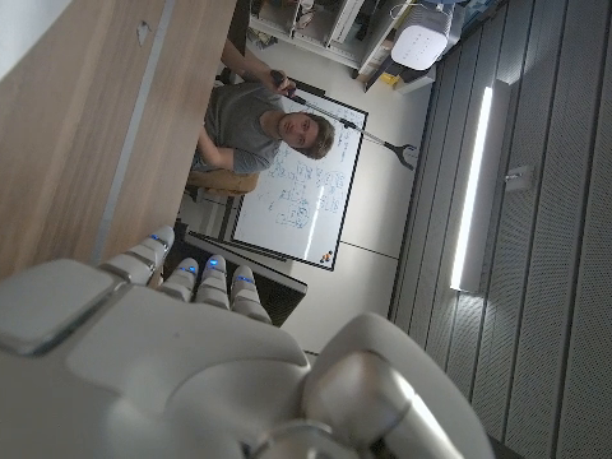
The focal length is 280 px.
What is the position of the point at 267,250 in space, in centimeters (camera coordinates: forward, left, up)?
(196.5, 28.3, -13.8)

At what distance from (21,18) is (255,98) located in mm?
1427

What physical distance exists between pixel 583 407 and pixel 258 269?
4.641ft

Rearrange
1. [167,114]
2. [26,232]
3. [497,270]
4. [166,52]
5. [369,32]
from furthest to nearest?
1. [369,32]
2. [497,270]
3. [167,114]
4. [166,52]
5. [26,232]

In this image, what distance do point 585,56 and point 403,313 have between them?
1.657 meters

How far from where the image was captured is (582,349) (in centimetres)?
127.7

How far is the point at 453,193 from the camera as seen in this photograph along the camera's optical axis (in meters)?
2.143

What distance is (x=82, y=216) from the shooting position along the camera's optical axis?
193 millimetres

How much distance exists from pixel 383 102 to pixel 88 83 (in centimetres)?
277.1

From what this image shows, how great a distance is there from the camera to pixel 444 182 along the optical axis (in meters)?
2.243

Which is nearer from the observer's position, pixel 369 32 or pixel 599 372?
pixel 599 372

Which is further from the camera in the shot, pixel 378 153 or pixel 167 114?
pixel 378 153

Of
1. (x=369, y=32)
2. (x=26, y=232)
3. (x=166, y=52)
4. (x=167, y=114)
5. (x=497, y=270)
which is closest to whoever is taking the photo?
(x=26, y=232)

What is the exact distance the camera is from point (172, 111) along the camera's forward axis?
33.8 centimetres

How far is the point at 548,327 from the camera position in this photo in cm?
140.4

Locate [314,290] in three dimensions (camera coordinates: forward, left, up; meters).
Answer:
(2.320, -0.055, -0.459)

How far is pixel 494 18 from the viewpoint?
216.2cm

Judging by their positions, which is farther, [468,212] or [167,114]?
[468,212]

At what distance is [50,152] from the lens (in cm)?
15.0

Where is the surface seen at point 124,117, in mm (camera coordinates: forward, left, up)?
(221, 152, 86)

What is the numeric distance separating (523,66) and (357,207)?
1.251 meters

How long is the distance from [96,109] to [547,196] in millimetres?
1899

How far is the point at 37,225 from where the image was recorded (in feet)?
0.495
